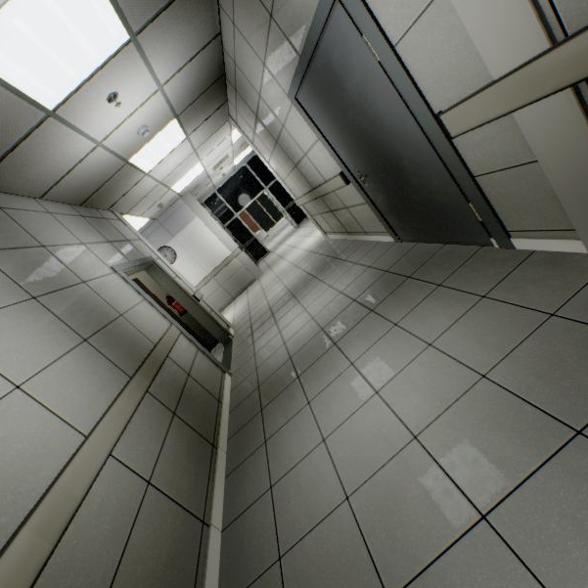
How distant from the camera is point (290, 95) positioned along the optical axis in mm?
3510

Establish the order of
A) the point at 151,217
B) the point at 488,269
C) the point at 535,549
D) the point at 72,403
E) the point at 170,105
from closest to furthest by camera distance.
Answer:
1. the point at 535,549
2. the point at 72,403
3. the point at 488,269
4. the point at 170,105
5. the point at 151,217

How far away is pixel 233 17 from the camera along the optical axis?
3318mm

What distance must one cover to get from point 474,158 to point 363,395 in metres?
1.77

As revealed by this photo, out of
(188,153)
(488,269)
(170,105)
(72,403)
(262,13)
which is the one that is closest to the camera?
(72,403)

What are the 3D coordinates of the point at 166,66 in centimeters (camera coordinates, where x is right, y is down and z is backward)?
(-142, -255, -353)

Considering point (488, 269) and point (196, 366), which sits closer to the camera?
point (488, 269)

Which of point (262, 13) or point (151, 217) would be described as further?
point (151, 217)

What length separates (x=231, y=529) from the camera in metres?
2.14

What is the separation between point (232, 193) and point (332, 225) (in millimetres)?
7530

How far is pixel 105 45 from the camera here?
105 inches

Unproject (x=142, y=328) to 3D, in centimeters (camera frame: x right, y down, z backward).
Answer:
(-171, 39, -352)

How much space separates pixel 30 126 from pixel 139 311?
2.01 meters

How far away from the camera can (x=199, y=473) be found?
2.49 meters

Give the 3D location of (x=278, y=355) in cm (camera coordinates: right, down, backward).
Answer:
(-20, 78, -395)

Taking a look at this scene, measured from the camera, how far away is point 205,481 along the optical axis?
2.48 m

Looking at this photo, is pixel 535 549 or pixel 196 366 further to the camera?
pixel 196 366

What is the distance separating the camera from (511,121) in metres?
1.68

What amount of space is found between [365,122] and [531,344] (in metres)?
2.16

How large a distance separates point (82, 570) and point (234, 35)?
15.6 ft

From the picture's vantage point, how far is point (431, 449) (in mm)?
1588

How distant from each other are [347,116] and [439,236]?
4.72ft

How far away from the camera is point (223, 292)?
993 cm
